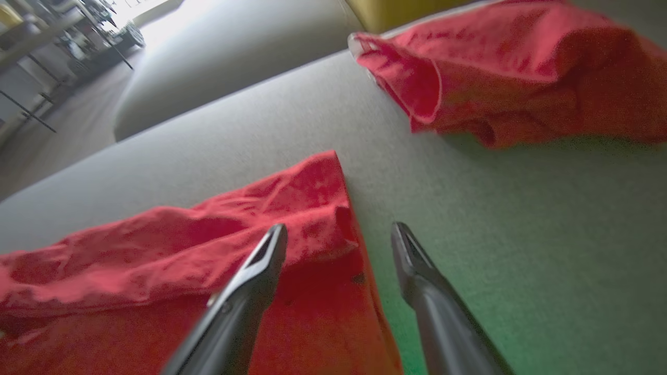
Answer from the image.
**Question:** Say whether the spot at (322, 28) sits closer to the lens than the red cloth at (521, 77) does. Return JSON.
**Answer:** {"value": false}

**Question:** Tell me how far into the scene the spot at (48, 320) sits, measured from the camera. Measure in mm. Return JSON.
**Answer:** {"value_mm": 167}

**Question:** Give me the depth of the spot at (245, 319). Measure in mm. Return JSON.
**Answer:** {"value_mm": 69}

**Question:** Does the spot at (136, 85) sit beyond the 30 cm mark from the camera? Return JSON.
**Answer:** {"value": true}

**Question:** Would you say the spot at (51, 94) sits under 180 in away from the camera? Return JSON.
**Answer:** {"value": true}

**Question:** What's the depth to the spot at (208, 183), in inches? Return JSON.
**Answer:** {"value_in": 8.6}

